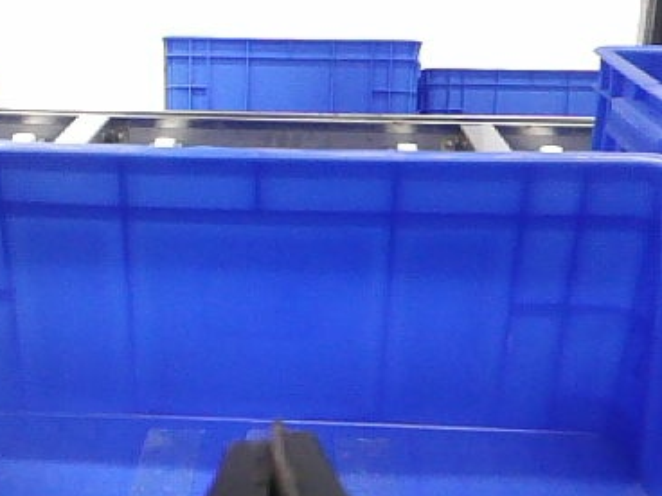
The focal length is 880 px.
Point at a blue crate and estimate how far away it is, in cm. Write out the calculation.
Position in the image: (211, 74)
Edge pixels: (165, 74), (417, 77)
Size in pixels = sqrt((417 - 165)**2 + (77 - 74)**2) = 252 px
Real size ~ 42.7 cm
Distance = focal length * real size / size in pixels = 880 * 42.7 / 252 = 149.1 cm
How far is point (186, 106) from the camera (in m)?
1.523
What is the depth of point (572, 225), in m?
0.455
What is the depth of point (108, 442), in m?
0.486
